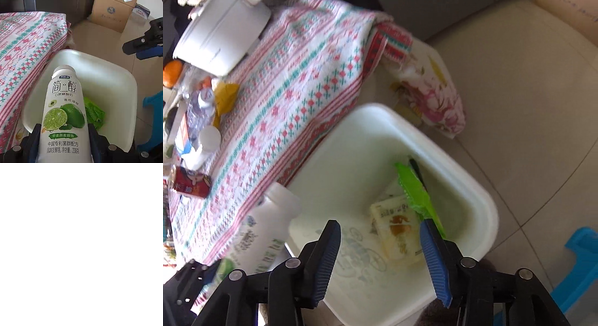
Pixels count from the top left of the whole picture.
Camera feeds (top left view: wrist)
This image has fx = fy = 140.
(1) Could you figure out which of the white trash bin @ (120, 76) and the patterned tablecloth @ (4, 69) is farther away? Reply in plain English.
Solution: Looks like the white trash bin.
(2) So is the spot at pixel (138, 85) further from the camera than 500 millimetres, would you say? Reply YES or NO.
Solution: YES
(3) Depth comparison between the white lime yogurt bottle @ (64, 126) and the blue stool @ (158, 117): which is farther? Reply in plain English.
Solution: That's the blue stool.
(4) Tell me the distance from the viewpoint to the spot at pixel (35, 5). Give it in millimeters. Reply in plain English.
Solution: 385 millimetres or so.
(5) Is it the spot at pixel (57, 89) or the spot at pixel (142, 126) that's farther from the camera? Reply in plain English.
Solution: Probably the spot at pixel (142, 126).
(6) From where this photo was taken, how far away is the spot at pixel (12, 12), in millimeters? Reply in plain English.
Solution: I'd say 441 millimetres.
